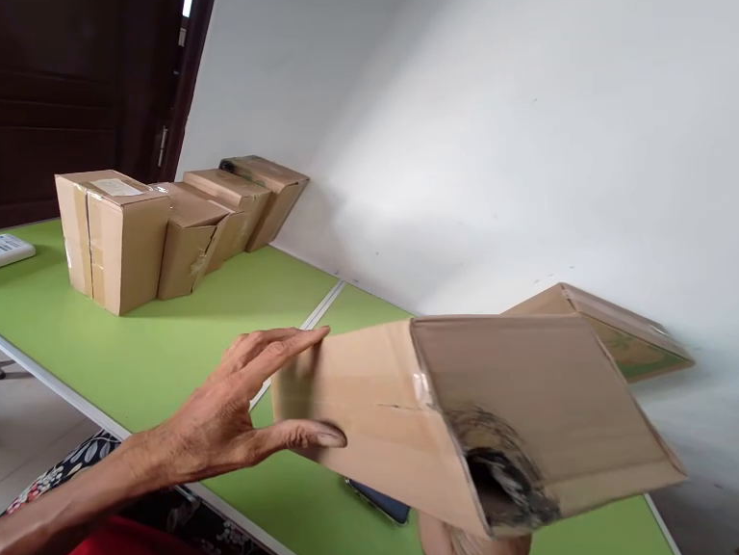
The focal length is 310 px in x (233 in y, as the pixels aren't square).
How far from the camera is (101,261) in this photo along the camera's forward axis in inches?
12.56

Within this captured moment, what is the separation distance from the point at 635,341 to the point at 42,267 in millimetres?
978

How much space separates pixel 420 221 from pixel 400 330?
1.883ft

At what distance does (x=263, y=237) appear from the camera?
69.7cm

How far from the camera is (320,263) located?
81.4 cm

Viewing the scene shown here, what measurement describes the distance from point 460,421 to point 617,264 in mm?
682

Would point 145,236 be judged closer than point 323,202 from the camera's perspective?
Yes

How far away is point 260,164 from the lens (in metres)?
0.624

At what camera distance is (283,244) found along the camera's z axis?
31.66 inches

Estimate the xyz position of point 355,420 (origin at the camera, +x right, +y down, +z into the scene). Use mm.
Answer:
(-10, 119, 210)

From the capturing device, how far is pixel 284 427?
20.7cm

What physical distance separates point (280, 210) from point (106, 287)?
411 millimetres

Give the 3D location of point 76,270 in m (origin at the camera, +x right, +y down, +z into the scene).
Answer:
(-0.425, -0.012, 0.348)

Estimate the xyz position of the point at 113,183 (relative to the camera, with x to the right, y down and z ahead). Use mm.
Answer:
(-292, -149, 285)

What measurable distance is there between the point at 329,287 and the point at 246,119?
0.541 metres

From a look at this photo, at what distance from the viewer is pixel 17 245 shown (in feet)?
1.130

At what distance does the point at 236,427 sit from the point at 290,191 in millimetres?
569

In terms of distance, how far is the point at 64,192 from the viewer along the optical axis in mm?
263

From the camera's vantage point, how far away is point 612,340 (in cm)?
66.0
